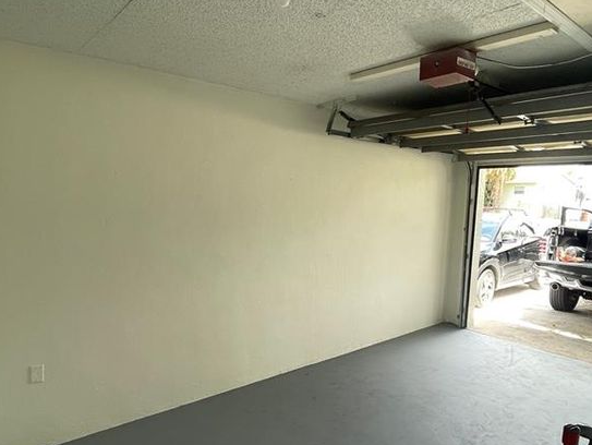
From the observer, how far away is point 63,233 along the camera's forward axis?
8.26 feet

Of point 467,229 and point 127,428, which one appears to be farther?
point 467,229

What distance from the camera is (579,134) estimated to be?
2837 mm

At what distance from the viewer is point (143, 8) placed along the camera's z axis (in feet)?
6.30

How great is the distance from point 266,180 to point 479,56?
5.59ft

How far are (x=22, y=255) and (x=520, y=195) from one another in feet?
42.8

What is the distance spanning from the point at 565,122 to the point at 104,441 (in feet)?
12.2

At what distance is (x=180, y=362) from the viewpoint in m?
2.99

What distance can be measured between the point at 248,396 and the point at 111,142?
2010 mm

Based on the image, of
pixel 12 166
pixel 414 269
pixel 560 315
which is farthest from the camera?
pixel 560 315

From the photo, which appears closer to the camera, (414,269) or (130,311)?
(130,311)

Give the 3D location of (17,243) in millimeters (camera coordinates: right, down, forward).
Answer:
(-1488, 134, 2382)

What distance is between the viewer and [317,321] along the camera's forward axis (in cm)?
381

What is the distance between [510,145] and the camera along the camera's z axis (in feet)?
11.5

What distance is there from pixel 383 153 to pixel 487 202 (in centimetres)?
741

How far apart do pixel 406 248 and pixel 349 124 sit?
1.59 meters

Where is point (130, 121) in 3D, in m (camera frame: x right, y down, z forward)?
(-1.00, -0.59, 2.73)

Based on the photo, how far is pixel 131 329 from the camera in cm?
277

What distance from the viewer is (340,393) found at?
3184 millimetres

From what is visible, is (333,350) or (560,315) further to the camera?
(560,315)

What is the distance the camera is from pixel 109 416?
2695mm

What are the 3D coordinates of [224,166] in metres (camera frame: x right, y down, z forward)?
(-0.50, -0.38, 3.12)

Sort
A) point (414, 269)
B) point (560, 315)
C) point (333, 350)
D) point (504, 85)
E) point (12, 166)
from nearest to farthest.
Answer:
point (12, 166)
point (504, 85)
point (333, 350)
point (414, 269)
point (560, 315)
